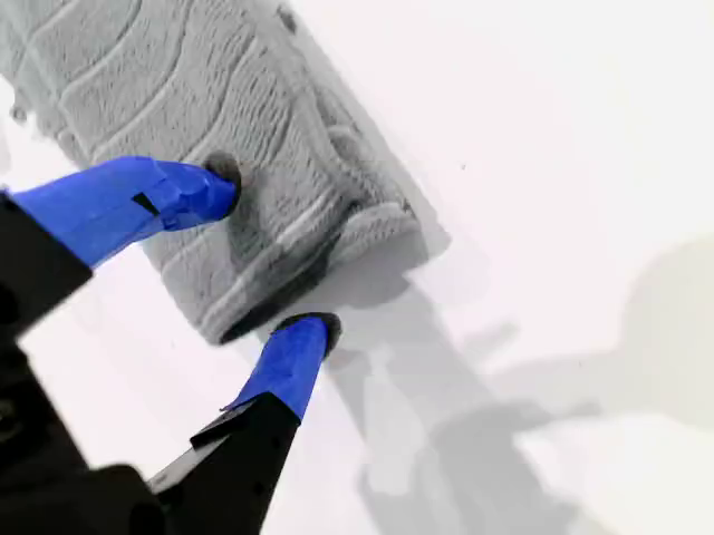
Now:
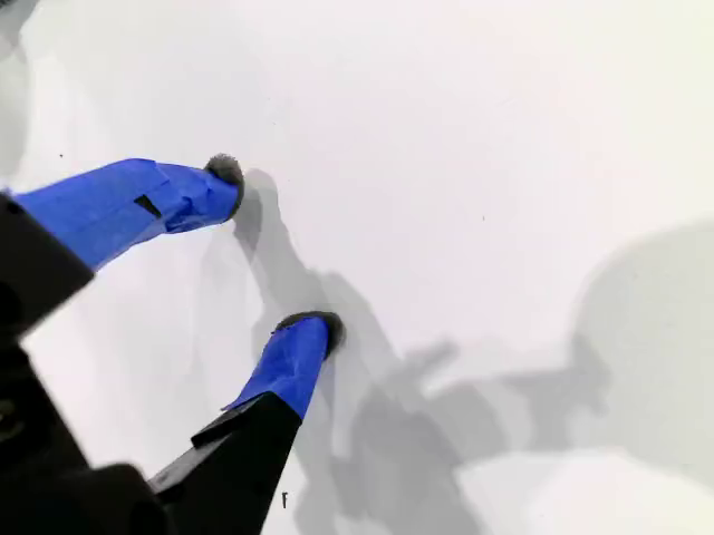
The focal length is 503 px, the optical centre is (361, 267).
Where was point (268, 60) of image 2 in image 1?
hidden
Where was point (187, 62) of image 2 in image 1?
hidden
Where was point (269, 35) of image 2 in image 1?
hidden
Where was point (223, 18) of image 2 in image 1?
hidden
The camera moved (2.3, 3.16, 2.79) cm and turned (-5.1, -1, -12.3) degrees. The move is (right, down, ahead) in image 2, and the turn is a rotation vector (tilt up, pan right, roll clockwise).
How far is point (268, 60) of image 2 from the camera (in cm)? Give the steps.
Match in image 1: hidden, so can't triangulate
Depth: about 13.9 cm
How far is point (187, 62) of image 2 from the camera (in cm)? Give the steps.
Match in image 1: hidden, so can't triangulate
Depth: about 15.5 cm
